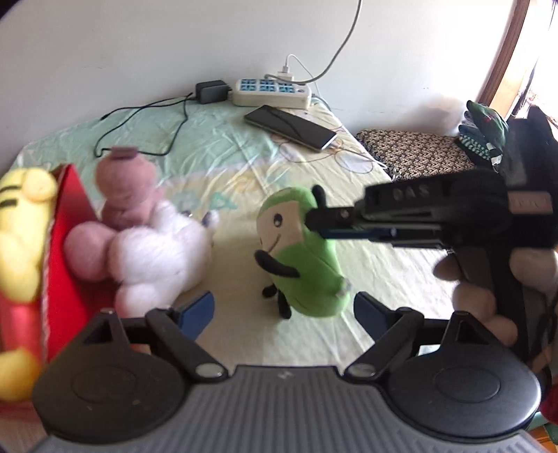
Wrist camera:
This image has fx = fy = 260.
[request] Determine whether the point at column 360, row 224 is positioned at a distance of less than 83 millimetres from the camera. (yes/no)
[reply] no
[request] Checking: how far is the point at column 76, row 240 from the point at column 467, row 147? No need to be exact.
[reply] That's roughly 1135 millimetres.
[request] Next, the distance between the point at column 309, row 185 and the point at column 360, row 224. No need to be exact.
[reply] It's about 209 millimetres.
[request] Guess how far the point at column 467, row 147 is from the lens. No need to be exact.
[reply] Roughly 807 millimetres.
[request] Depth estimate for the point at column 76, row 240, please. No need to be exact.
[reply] Looks like 129 millimetres.
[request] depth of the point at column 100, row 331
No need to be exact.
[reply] The point at column 100, row 331 sits about 73 millimetres away.
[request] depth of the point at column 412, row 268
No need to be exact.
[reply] Maybe 297 millimetres.
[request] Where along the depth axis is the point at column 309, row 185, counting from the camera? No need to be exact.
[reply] 361 millimetres, roughly.
